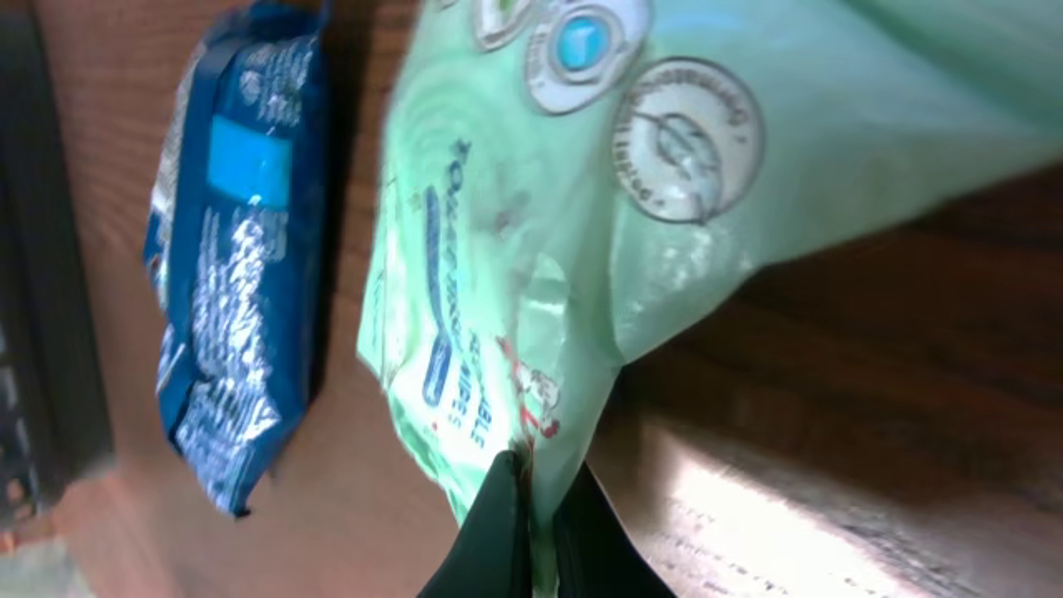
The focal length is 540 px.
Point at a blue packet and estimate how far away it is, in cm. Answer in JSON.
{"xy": [238, 191], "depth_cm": 13.1}
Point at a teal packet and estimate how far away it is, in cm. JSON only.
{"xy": [643, 147], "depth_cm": 7.2}
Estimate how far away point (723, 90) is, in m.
0.07
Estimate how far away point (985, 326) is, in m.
0.07
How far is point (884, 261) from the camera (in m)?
0.08
